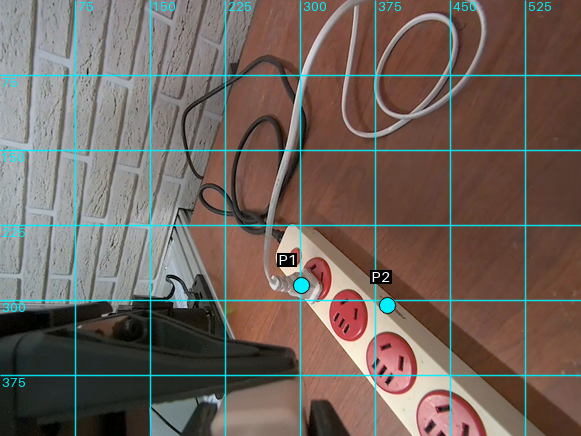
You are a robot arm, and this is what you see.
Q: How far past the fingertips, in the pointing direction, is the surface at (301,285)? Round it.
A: approximately 16 cm
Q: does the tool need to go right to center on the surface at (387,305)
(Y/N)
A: Y
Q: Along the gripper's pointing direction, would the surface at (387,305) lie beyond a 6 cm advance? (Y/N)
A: Y
